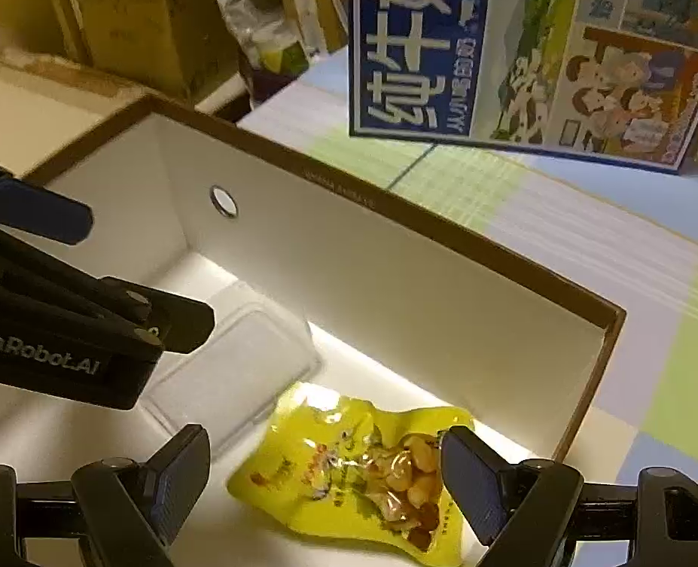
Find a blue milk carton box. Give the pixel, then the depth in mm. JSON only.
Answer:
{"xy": [544, 7], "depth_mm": 319}

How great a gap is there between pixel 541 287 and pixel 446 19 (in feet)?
0.747

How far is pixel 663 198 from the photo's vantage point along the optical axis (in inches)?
15.23

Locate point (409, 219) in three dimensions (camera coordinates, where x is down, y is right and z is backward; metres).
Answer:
(-0.024, 0.023, -0.210)

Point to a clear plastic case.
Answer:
[245,365]

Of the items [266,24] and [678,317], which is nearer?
[678,317]

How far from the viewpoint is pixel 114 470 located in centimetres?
8.7

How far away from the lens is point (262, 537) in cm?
23.4

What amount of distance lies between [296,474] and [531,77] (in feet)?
0.983

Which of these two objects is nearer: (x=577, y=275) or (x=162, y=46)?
(x=577, y=275)

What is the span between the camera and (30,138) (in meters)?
0.945

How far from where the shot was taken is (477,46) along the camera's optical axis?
1.148ft

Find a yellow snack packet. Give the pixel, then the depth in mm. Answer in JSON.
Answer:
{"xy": [364, 470], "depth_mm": 243}

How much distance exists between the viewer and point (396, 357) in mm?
278

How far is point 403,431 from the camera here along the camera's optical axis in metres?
0.251

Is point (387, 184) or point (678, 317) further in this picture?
point (387, 184)

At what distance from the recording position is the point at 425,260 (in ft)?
0.716

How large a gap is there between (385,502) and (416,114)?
27.8 centimetres

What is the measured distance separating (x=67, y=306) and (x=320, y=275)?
0.172 m

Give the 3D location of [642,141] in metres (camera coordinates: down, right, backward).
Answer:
(-0.111, 0.228, -0.386)
